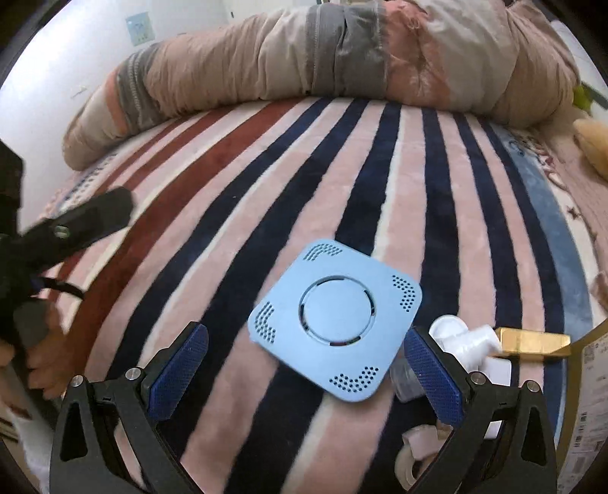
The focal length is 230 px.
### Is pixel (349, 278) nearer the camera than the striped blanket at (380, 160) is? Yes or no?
Yes

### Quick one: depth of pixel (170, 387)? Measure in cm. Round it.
7 cm

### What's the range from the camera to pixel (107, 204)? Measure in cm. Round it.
8 cm

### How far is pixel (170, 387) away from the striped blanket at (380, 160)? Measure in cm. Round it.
28 cm

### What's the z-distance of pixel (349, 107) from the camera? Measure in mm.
363 mm

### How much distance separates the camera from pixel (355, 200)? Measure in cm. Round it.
21 cm

